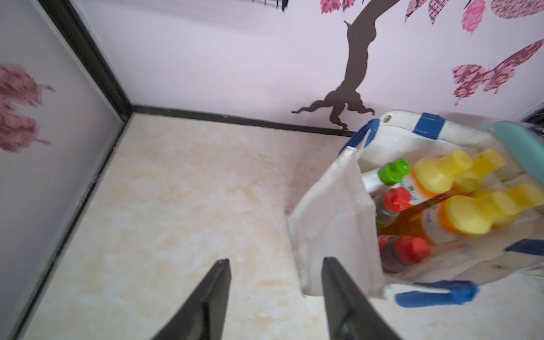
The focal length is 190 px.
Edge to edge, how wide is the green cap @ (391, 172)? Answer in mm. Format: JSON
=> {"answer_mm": 29}
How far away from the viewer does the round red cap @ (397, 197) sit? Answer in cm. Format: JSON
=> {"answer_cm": 25.5}
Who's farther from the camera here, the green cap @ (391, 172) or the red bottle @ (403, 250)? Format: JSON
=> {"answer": "green cap"}
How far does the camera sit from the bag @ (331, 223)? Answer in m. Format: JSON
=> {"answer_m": 0.257}
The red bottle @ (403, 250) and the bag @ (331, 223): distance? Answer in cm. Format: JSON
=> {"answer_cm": 8.7}
